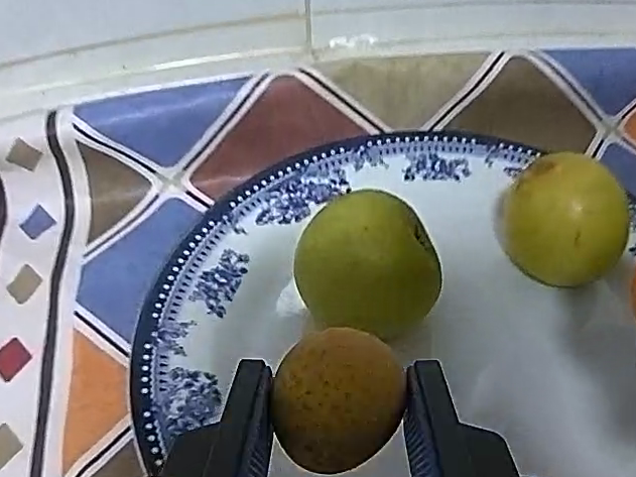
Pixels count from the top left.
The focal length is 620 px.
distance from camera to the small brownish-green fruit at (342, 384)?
0.106 m
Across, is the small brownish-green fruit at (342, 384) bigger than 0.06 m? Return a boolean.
false
